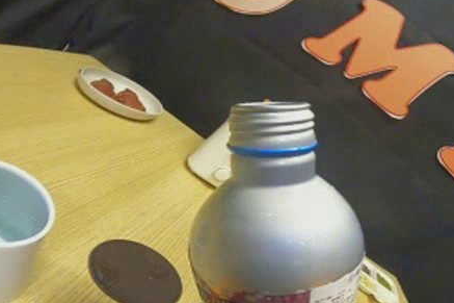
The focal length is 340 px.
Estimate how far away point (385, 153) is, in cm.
85.7
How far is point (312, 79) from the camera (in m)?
0.862
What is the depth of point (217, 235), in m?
0.110
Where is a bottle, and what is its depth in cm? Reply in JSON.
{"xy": [276, 253], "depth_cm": 10.3}
